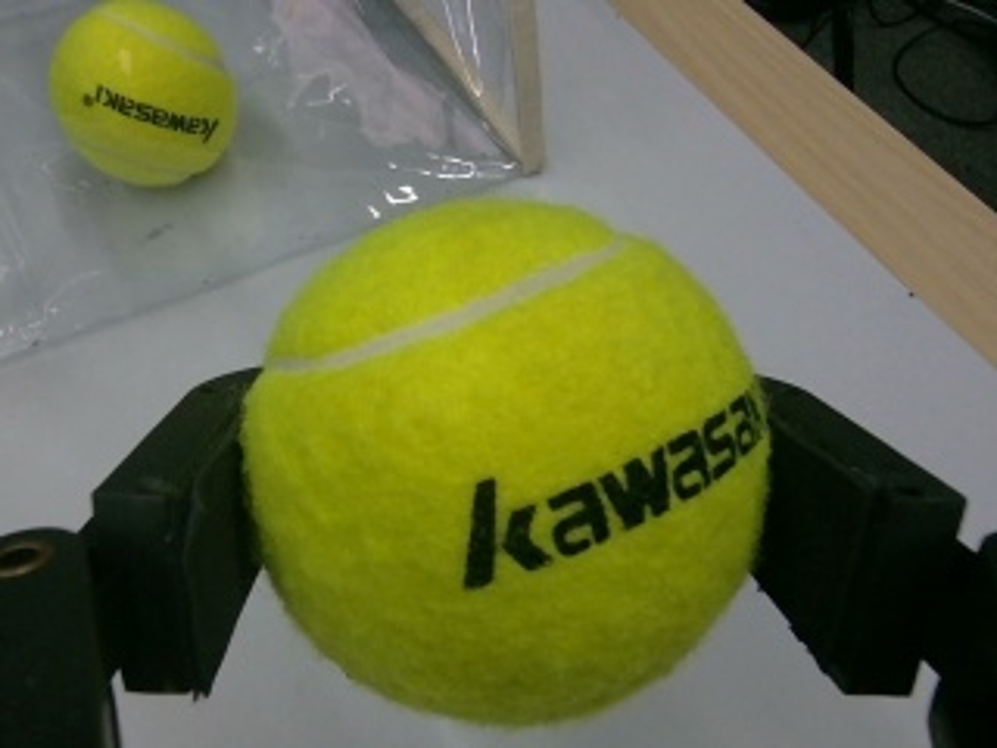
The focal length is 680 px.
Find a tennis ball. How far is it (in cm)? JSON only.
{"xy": [506, 444], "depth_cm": 6.6}
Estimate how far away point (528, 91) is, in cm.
26.8
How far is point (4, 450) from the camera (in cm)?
22.6
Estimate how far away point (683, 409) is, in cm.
7.1
